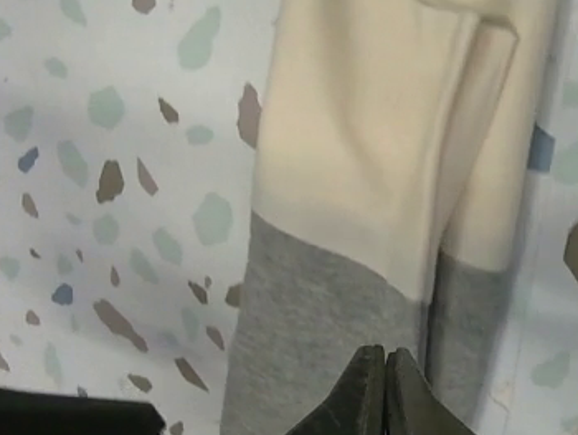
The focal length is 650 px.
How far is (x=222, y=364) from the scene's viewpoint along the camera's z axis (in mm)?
250

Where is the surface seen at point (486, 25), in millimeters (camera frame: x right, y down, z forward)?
(50, -49, 164)

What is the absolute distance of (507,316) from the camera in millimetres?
178

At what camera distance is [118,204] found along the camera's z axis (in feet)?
0.855

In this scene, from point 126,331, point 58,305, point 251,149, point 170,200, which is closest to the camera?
point 251,149

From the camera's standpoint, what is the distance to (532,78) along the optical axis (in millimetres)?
160

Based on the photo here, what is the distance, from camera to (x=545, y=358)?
174mm

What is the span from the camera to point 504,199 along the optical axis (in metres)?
0.170

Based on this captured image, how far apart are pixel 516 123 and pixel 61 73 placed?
0.172 metres

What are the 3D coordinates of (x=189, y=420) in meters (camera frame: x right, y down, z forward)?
(-0.041, 0.084, 0.269)

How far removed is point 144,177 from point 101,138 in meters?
0.024

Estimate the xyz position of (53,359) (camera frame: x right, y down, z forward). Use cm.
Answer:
(-10.7, 6.6, 31.2)

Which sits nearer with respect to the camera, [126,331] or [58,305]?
[126,331]

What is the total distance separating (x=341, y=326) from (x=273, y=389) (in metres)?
0.038

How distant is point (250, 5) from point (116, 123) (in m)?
0.074

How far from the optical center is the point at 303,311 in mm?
200

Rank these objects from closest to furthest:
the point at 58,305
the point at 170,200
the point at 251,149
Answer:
the point at 251,149 < the point at 170,200 < the point at 58,305

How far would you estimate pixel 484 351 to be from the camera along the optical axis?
0.181m

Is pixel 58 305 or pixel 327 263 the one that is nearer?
pixel 327 263

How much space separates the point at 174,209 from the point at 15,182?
0.088 meters

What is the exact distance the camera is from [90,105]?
25.6 centimetres

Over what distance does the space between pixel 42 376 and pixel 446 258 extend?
0.736 feet

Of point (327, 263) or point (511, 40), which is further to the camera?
point (327, 263)
